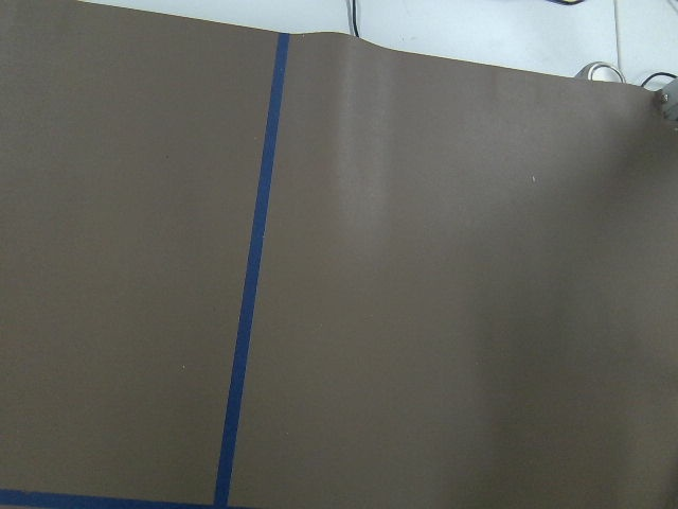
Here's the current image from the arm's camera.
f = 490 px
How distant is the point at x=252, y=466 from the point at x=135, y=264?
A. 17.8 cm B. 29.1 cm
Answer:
A
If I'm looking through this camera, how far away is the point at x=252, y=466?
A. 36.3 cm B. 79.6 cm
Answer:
A
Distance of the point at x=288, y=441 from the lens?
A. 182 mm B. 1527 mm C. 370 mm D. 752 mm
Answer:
C
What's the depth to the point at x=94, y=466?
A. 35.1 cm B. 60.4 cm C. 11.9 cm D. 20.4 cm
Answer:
A
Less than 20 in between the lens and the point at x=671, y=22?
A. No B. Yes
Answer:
A
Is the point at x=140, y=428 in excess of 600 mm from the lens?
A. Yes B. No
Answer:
B
